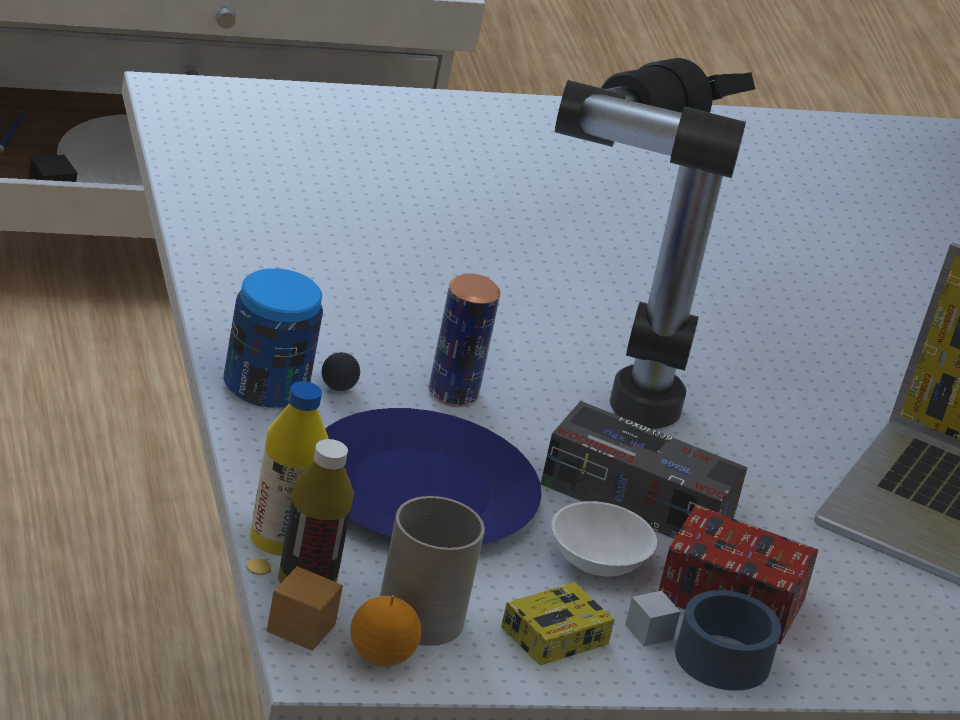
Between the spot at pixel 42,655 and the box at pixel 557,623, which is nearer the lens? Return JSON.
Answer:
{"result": "box at pixel 557,623"}
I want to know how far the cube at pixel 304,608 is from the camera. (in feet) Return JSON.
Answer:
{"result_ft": 11.1}
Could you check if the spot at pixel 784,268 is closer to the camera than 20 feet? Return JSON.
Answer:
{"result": true}
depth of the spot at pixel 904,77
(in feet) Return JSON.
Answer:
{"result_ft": 19.5}
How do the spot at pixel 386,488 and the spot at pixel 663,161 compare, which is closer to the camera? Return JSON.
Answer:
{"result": "spot at pixel 386,488"}
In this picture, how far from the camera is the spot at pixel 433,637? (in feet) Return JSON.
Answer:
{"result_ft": 11.2}
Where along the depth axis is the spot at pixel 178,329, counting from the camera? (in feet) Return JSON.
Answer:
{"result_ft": 12.6}
